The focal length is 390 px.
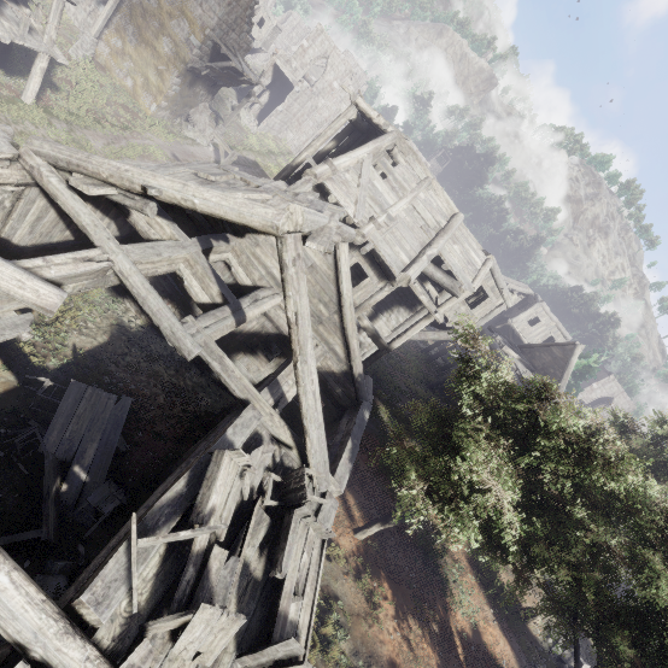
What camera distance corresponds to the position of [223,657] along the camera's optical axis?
15.0 ft

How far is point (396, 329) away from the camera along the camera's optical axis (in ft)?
65.5

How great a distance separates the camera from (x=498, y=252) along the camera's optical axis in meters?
77.3

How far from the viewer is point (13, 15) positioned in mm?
15354

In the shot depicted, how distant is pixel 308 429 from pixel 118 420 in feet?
16.3

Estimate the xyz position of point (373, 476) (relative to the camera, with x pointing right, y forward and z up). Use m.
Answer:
(1.60, 15.74, -5.94)

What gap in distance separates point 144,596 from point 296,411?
29.2 feet

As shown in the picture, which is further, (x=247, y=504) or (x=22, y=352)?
(x=22, y=352)

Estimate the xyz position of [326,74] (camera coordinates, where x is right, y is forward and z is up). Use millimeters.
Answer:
(-975, 44357, 28657)

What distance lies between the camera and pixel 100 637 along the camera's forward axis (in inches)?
147

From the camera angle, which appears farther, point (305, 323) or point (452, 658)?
point (452, 658)

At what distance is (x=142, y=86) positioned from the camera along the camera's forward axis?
2486cm

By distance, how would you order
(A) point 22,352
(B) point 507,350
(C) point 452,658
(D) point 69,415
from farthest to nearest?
(B) point 507,350 → (C) point 452,658 → (A) point 22,352 → (D) point 69,415

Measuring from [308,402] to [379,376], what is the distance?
16033 mm

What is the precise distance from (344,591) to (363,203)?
1240cm

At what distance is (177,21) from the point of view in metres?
23.4

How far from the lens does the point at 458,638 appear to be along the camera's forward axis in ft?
38.1

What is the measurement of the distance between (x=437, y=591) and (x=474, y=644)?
1830 mm

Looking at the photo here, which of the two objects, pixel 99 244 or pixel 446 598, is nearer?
pixel 99 244

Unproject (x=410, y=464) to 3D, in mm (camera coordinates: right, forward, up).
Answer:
(1746, 8814, -3026)

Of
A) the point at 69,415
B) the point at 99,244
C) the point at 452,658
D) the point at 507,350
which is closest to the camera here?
the point at 99,244

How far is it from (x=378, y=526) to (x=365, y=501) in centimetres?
219

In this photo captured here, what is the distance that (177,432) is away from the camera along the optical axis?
36.1 ft
